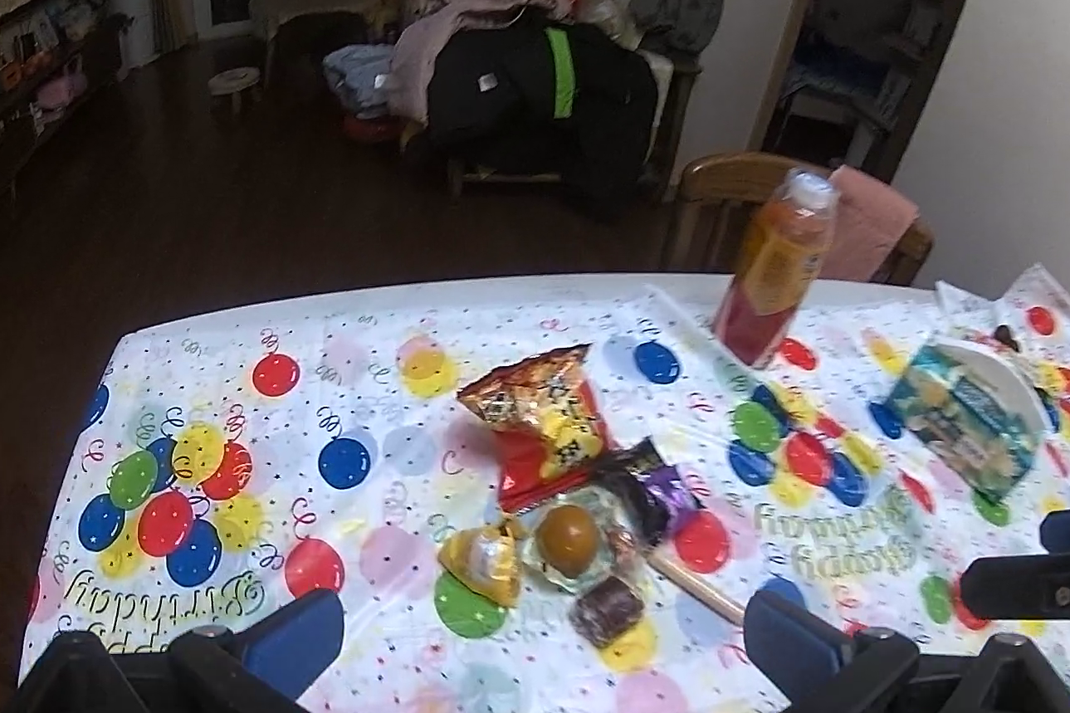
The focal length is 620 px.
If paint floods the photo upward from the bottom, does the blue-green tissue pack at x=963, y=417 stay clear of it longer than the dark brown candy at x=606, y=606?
Yes
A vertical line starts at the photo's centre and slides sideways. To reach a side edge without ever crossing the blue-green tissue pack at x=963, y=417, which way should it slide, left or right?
Left
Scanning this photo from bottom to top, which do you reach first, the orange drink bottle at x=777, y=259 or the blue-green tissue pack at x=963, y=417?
The blue-green tissue pack
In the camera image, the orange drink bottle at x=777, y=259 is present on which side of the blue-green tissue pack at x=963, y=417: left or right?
Left
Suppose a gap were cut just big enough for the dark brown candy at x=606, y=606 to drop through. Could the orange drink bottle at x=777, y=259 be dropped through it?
No
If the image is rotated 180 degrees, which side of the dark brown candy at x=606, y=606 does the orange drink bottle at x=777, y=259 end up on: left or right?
Left
